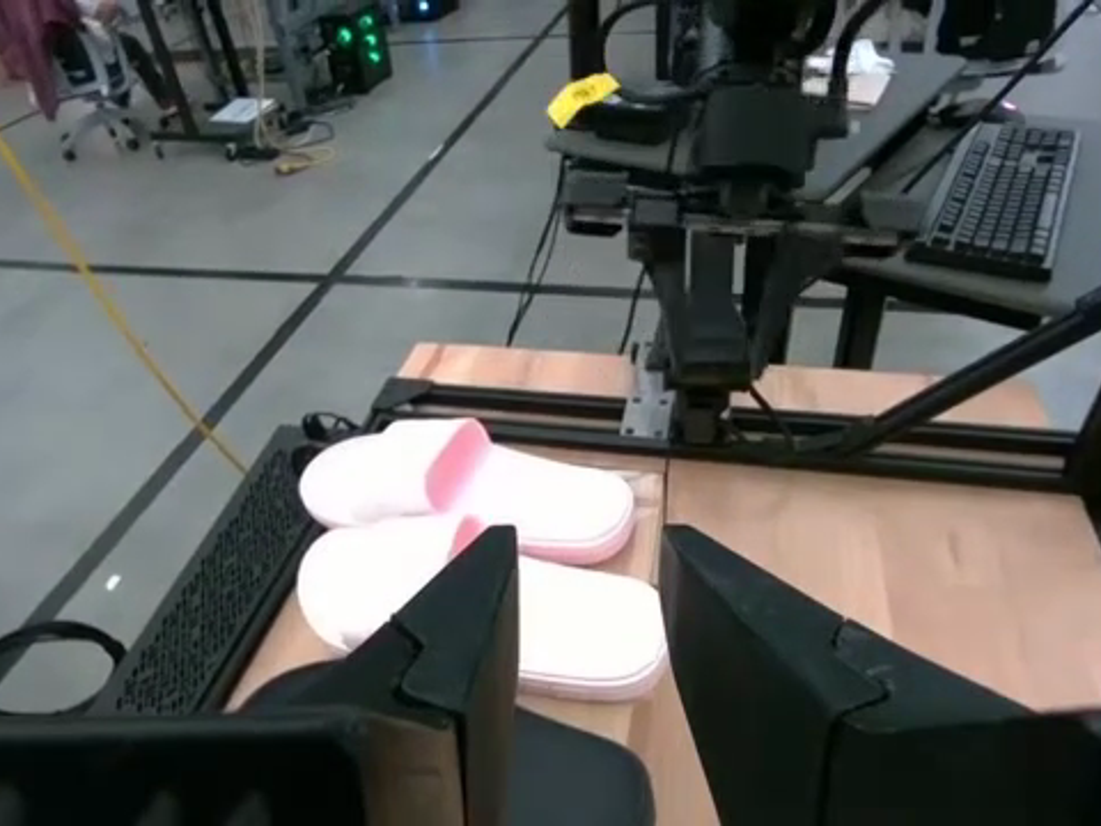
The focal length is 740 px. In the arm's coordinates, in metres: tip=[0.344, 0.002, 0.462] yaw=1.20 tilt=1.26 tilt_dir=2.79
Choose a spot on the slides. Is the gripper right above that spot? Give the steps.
Slides: at (466, 494)
Where the gripper would land: below the picture
Error right in the picture ≈ -0.067 m
Error up in the picture ≈ 0.322 m
Picture right, in the arm's axes = (cos(yaw), sin(yaw)) = (cos(1.20), sin(1.20)) = (0.362, 0.932)
Picture up, in the arm's axes = (-sin(yaw), cos(yaw)) = (-0.932, 0.362)
Move = error right × picture right + error up × picture up = -0.067 × (0.362, 0.932) + 0.322 × (-0.932, 0.362) = (-0.324, 0.054) m
Goal = tip + move = (0.344, 0.002) + (-0.324, 0.054) = (0.020, 0.056) m
Distance to move = √((-0.324)² + 0.054²) = 0.328 m
Lined up (within 0.02 m)? 0.328 ≥ 0.02, so no
